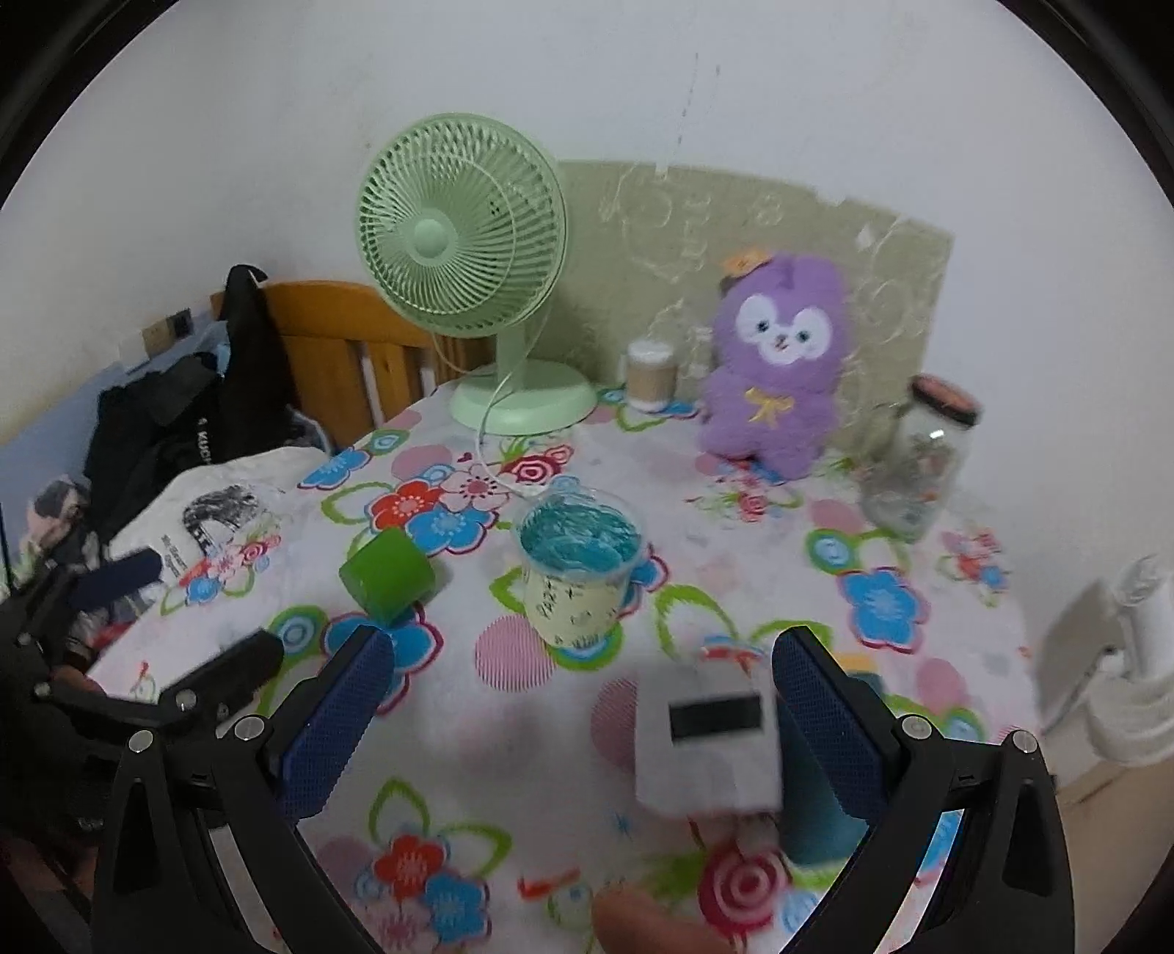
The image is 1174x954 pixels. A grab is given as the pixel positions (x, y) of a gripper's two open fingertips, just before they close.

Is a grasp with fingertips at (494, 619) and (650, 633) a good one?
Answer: No

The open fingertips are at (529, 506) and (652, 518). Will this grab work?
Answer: No

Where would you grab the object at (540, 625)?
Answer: [[507, 573], [651, 577]]

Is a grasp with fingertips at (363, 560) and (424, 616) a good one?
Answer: Yes

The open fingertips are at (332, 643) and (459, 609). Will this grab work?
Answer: No

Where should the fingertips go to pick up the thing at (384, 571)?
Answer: [[330, 598], [451, 571]]

